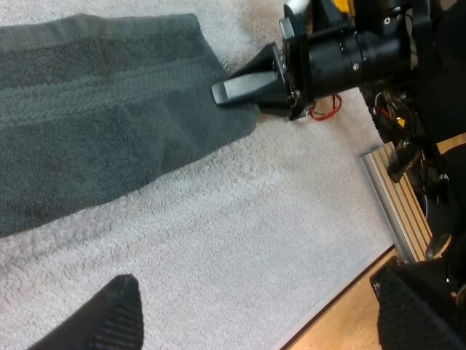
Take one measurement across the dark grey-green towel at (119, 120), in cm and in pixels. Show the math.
True size: about 14.9 cm
Edges: (103, 19), (131, 190)
Size in the image = sqrt((131 - 103)^2 + (190 - 19)^2) = 173 px
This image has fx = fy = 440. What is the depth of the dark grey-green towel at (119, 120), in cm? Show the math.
Depth = focal length * true size / size in the image = 440 * 14.9 / 173 = 37.9 cm
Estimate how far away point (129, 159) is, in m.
0.353
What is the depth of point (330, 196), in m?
0.527
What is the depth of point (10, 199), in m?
0.283
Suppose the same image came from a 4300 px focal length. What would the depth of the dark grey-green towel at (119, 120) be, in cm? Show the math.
Depth = focal length * true size / size in the image = 4300 * 14.9 / 173 = 370.3 cm
